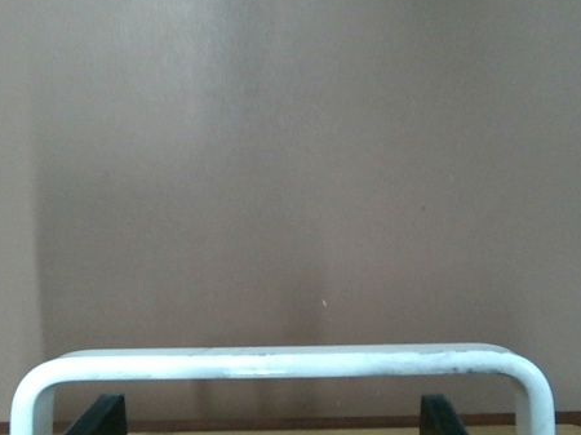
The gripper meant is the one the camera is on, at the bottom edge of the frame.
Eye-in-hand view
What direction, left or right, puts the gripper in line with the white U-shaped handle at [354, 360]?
Right.
